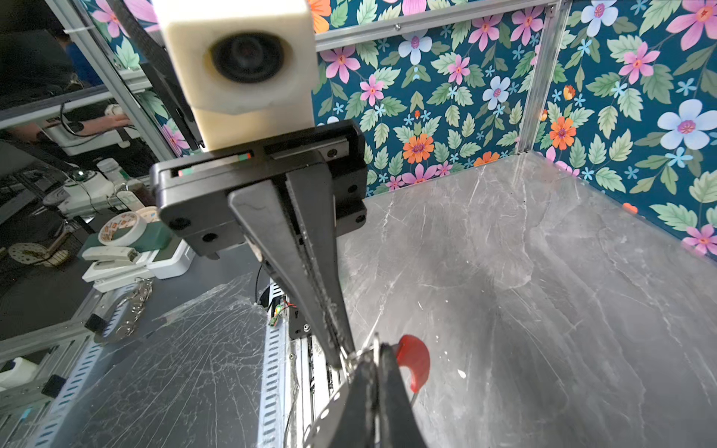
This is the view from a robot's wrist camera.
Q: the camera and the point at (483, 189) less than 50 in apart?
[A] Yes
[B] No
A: A
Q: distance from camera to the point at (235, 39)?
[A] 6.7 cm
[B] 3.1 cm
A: A
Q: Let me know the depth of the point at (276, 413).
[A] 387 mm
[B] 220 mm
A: A
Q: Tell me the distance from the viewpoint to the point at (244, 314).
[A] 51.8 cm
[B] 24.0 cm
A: A
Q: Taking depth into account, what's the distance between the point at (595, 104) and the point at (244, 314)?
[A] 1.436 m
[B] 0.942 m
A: B
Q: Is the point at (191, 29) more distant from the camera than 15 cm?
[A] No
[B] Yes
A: A
